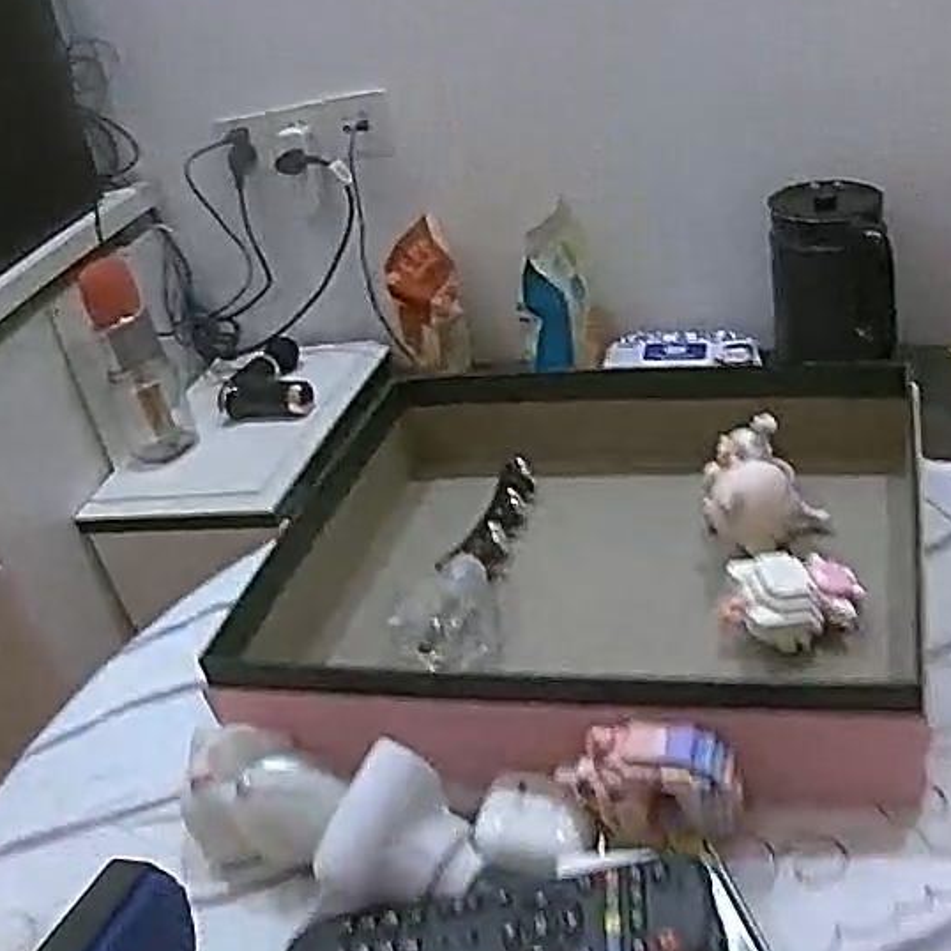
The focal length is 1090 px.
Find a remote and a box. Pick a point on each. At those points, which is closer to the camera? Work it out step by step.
Remote: pixel (626, 921), depth: about 32.5 cm
Box: pixel (617, 578), depth: about 51.1 cm
Compare the depths: 32.5 < 51.1
Answer: remote
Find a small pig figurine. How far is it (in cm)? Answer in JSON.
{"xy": [753, 508], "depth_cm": 48.3}
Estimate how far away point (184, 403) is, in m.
1.309
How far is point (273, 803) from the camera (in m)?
0.370
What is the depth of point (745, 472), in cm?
48.9
